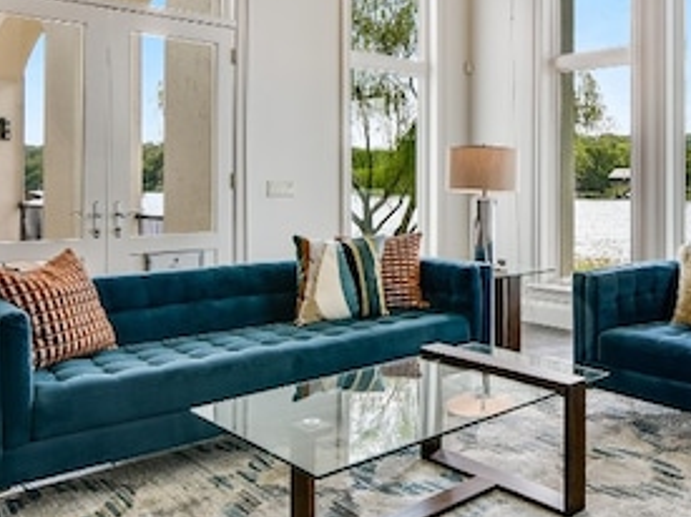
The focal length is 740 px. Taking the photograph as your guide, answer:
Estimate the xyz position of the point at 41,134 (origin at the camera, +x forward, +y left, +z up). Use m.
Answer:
(4.62, 1.63, 0.72)

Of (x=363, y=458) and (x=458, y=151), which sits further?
(x=458, y=151)

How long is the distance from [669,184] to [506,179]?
1208 mm

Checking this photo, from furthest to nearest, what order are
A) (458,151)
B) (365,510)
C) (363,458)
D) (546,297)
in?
1. (546,297)
2. (458,151)
3. (365,510)
4. (363,458)

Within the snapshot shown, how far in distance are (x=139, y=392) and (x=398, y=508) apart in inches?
41.8

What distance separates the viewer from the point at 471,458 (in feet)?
10.2

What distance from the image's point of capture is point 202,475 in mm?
3198

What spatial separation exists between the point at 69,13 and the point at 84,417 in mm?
2594

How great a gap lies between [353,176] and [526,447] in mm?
3039

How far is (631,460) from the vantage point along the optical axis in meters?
2.97

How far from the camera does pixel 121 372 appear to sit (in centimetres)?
312

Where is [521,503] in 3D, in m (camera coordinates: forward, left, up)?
(2.67, -0.64, -0.86)

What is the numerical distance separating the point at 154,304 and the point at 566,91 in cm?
346

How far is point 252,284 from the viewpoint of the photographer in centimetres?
412

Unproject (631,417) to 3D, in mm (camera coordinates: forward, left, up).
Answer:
(3468, -1380, -772)

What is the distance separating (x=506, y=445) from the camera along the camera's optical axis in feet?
10.7

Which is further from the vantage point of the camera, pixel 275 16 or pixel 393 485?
pixel 275 16

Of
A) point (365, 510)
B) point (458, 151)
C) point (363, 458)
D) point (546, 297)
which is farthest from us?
point (546, 297)

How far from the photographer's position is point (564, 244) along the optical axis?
5.72m

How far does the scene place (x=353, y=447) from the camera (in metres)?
2.33

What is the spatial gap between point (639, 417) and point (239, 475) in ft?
5.91

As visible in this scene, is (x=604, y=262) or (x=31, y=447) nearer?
(x=31, y=447)

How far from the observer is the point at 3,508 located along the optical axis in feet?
10.00
